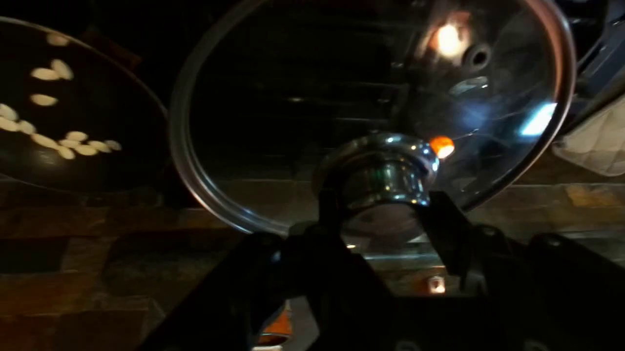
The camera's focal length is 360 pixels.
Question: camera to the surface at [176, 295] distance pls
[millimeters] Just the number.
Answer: 454

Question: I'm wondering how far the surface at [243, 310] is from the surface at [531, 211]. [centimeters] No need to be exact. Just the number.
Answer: 67

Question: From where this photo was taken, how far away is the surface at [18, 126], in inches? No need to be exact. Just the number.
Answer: 14

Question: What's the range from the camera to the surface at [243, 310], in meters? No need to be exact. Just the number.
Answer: 0.10

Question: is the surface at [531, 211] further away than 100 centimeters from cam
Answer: no

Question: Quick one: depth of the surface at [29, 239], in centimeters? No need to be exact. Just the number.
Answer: 47

